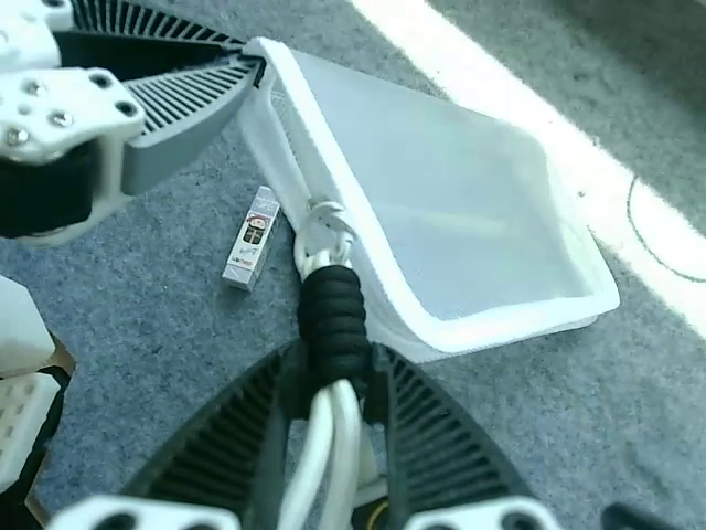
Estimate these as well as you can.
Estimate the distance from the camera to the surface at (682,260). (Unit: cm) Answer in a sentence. The z-distance from the camera to the surface at (682,260) is 32.3 cm.
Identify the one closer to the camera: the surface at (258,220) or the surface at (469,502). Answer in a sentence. Of the two, the surface at (258,220) and the surface at (469,502), the one nearest the camera is the surface at (469,502).
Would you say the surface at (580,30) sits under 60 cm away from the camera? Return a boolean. True
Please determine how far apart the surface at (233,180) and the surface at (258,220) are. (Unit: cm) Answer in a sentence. Between the surface at (233,180) and the surface at (258,220), the distance is 4.1 cm.
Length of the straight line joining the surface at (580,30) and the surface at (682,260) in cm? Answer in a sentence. The estimated distance from the surface at (682,260) to the surface at (580,30) is 18.8 cm.
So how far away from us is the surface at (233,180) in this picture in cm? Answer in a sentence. The camera is separated from the surface at (233,180) by 30.8 cm.
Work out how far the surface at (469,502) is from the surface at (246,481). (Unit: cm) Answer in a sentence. The vector from the surface at (469,502) to the surface at (246,481) has a length of 3.7 cm.
